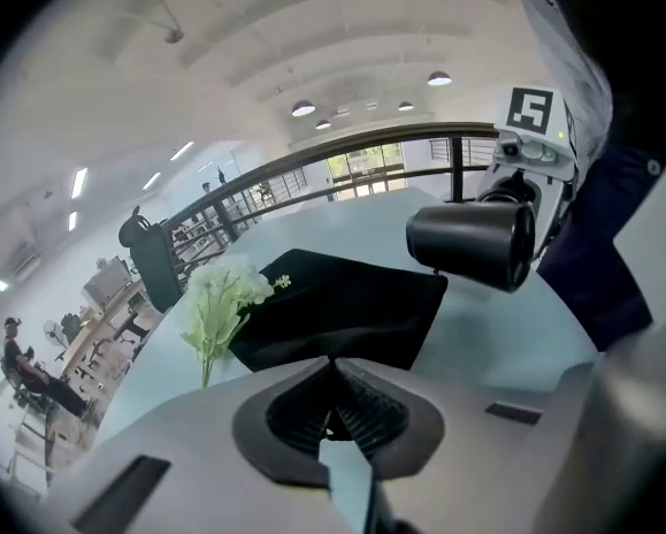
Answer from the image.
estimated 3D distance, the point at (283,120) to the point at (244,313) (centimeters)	691.8
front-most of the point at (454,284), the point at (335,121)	point at (454,284)
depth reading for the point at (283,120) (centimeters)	475.1
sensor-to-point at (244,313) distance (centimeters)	25.4
